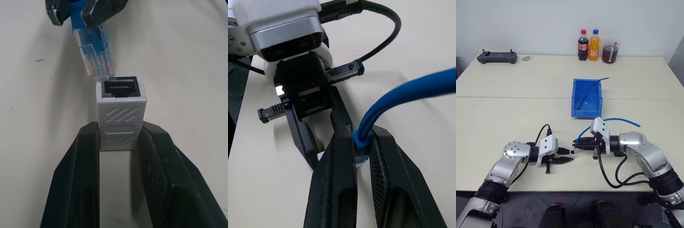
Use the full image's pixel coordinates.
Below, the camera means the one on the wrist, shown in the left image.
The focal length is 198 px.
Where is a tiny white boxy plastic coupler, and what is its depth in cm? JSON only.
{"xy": [121, 112], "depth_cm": 8.1}
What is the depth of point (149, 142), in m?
0.075
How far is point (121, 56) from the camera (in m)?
0.147
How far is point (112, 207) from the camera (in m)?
0.083
